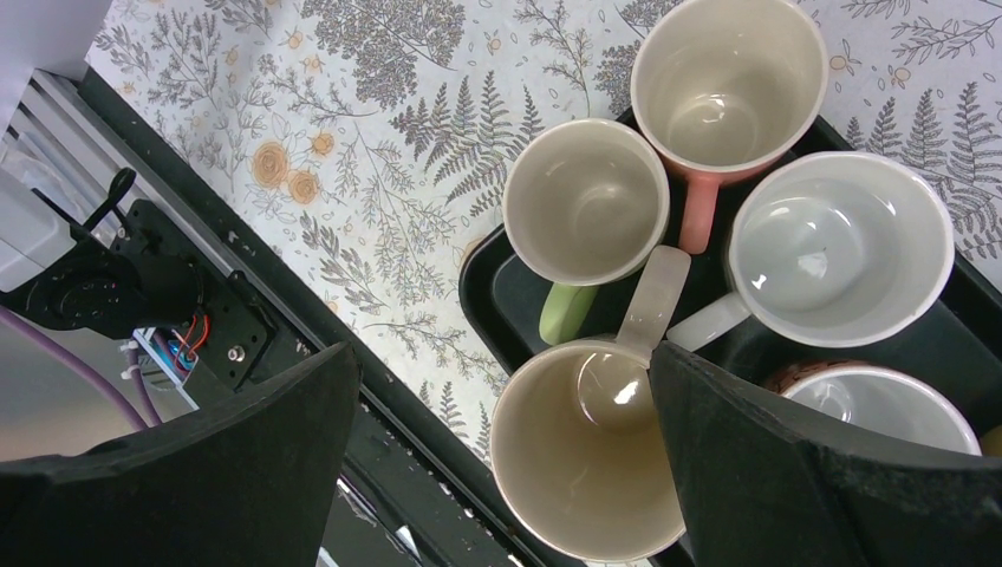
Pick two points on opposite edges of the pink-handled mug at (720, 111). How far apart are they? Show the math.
Physical size ≈ 8.1 cm
Edge pixels: (642, 45), (777, 160)
Size in the image = √((777 − 642)² + (160 − 45)²) = 177 px
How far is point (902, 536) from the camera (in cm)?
5.6
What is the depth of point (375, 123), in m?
0.401
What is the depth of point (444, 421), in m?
0.386
